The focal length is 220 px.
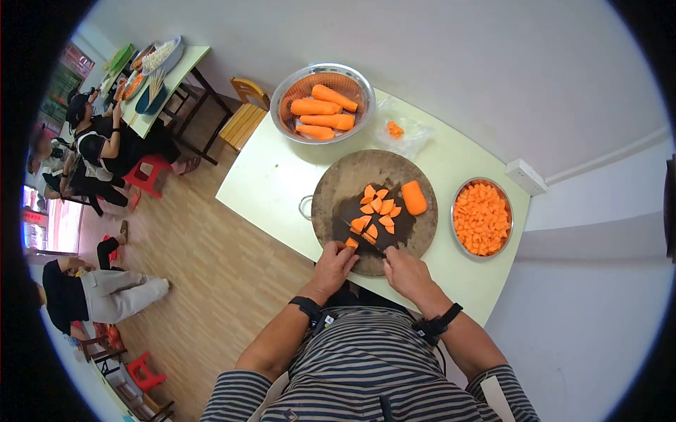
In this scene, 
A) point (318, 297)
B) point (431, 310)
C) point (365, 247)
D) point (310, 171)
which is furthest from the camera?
point (310, 171)

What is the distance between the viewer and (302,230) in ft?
1.804

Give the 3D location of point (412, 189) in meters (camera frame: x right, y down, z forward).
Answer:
(0.155, -0.049, 0.548)

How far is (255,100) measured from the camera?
1.199 metres

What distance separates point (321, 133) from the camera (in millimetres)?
579

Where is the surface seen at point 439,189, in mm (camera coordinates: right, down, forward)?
(250, -55, 595)

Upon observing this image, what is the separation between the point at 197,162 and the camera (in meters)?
1.245

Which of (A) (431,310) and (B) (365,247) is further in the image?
(B) (365,247)

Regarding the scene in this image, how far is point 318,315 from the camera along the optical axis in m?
0.410

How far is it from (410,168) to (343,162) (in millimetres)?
183

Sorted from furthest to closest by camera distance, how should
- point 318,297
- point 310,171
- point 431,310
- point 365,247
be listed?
1. point 310,171
2. point 365,247
3. point 318,297
4. point 431,310

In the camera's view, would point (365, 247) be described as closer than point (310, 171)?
Yes

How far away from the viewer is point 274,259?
3.893ft

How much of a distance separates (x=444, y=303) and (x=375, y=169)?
0.372 metres

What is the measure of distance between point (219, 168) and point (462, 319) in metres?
1.528

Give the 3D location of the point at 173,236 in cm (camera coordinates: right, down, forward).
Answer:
(-133.5, 20.9, 119.2)

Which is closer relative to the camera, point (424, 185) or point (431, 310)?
point (431, 310)

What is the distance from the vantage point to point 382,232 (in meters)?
0.542

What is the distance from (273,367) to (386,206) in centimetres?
44.1

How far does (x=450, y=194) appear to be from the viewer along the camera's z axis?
59.3 centimetres

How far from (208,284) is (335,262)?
4.053 ft

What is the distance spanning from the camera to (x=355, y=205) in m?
0.553

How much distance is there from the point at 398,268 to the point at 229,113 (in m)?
1.421
